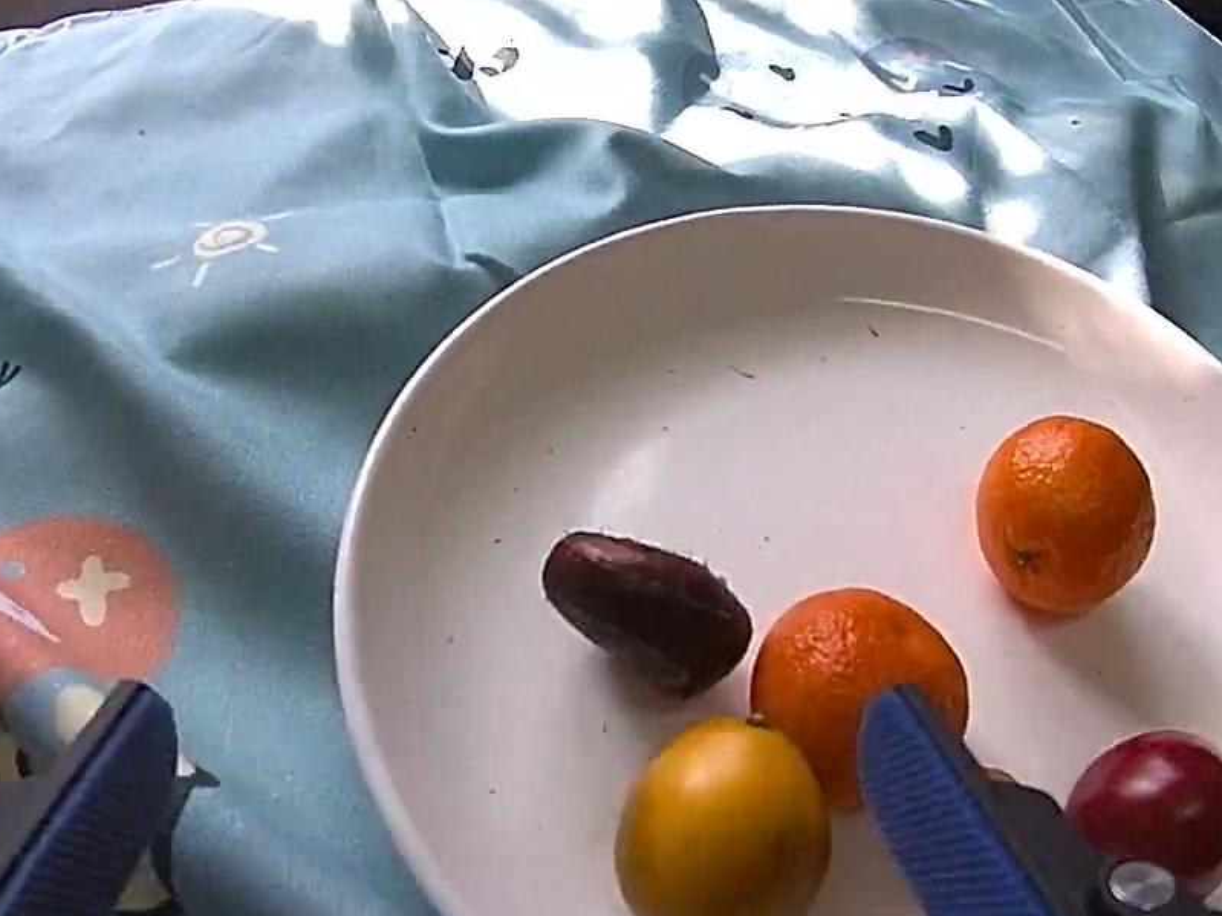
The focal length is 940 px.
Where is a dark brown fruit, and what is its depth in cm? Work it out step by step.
Location: (646, 612)
Edge pixels: (610, 653), (683, 555)
Size in pixels = sqrt((683 - 610)^2 + (653 - 555)^2) = 122 px
Actual size: about 2.4 cm
Distance = focal length * actual size / size in pixels = 940 * 2.4 / 122 = 18.5 cm
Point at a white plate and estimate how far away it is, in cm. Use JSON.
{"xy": [822, 318], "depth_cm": 26.8}
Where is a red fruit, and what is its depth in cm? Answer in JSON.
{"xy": [1161, 803], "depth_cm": 13.2}
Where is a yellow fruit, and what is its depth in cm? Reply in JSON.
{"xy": [722, 834], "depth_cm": 14.0}
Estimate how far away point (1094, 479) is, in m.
0.178
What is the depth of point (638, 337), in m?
0.258
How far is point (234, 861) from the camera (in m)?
0.136
